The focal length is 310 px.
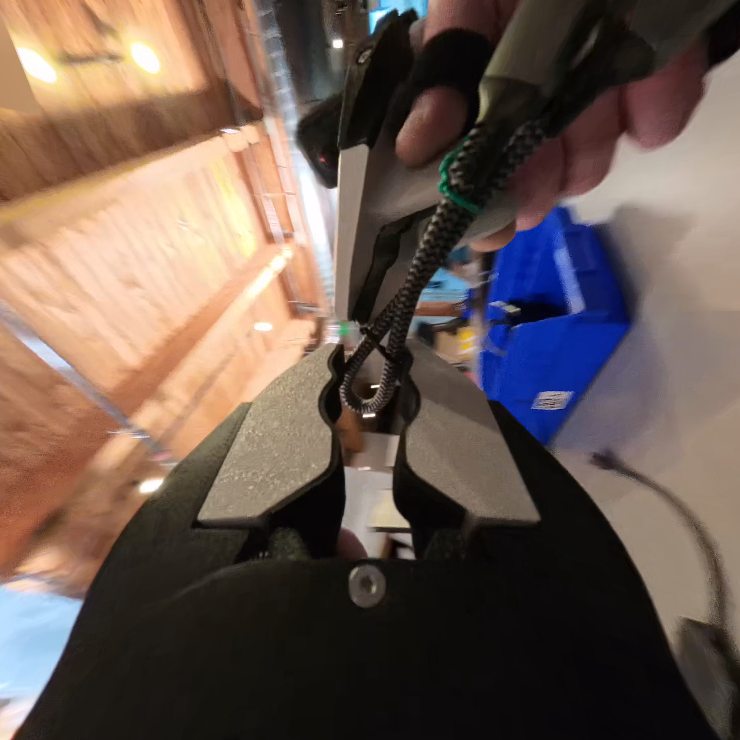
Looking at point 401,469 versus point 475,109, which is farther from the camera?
point 475,109

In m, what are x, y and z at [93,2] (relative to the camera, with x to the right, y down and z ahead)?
(-1.868, -2.483, 2.097)

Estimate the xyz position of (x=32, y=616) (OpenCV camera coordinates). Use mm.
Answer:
(-1461, 1067, 1344)

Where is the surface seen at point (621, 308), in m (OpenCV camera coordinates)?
(0.241, -0.059, 0.297)

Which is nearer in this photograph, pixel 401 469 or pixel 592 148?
pixel 401 469

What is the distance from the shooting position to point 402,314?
3.99 inches

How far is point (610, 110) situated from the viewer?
105 mm

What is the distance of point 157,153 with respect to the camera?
101.50 inches

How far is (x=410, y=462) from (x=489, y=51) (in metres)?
0.13

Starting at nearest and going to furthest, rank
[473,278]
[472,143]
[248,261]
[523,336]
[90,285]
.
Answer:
[472,143] → [523,336] → [90,285] → [473,278] → [248,261]

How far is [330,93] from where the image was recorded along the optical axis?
3457mm

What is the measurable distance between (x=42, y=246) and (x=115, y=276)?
1.478 feet

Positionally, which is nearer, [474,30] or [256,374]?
[474,30]

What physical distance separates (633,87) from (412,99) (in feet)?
0.23

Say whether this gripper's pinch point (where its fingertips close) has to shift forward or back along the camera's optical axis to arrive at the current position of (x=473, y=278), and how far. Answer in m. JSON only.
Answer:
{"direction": "forward", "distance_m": 3.391}

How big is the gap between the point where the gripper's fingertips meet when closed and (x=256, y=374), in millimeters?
4378

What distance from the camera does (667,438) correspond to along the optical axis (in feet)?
0.77

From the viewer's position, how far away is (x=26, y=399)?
192.2cm

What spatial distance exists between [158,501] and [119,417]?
7.751 feet

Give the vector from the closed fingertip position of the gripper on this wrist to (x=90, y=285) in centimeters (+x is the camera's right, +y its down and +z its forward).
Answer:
(-199.3, -59.5, 207.0)

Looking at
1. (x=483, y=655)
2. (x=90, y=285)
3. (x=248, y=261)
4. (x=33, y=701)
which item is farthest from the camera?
(x=248, y=261)

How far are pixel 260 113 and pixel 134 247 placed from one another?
2.22 m

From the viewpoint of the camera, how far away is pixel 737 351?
0.602 ft

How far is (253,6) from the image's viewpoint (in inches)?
101.26

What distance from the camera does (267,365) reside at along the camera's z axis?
171.54 inches

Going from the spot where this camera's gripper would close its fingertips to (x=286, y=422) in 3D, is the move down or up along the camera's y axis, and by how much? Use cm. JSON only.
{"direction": "down", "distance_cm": 2.5}

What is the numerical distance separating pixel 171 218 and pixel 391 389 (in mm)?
3496
